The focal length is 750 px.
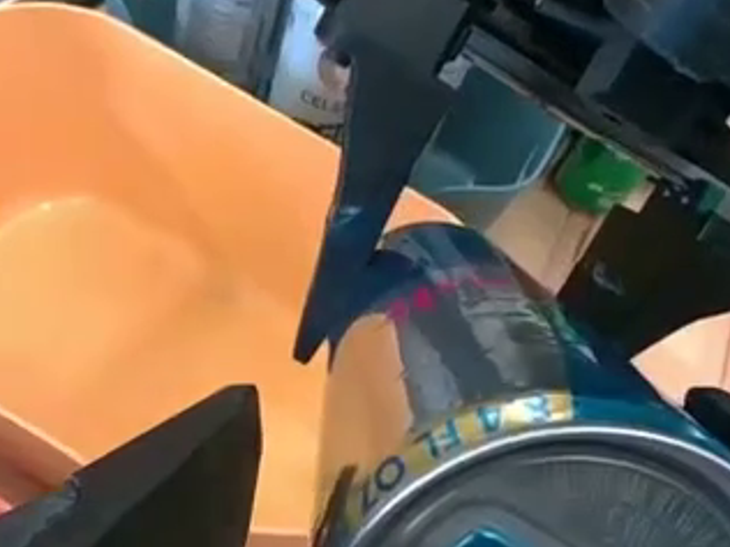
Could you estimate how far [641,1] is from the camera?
9.8 centimetres

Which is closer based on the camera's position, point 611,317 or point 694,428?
point 694,428

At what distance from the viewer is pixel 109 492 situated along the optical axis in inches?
2.84

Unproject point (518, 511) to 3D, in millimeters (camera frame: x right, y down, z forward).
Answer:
(14, 22, 67)

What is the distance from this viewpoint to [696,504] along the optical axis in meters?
0.07

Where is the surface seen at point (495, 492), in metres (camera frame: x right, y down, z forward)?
(0.012, 0.020, 0.066)

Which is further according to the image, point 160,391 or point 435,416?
point 160,391

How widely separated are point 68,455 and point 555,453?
0.839ft

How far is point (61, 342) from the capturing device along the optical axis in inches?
15.38

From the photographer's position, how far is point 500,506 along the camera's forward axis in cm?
6.7

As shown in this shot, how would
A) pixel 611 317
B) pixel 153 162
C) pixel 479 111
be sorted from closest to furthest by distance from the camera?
1. pixel 611 317
2. pixel 153 162
3. pixel 479 111

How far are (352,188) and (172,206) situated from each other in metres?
0.29

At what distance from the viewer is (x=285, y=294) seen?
437 mm

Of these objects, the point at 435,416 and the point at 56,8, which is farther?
the point at 56,8

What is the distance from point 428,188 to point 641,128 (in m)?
0.39

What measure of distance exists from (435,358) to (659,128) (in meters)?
0.09

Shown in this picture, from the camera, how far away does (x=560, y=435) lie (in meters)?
0.06

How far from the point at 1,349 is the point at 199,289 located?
107 millimetres

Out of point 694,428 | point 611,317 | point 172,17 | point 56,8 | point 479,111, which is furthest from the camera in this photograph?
point 479,111

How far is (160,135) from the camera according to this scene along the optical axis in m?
0.41

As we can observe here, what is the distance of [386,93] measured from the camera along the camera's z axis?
148 mm

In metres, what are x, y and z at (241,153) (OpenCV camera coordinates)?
(-0.063, -0.062, 0.391)

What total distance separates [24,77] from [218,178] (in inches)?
4.15
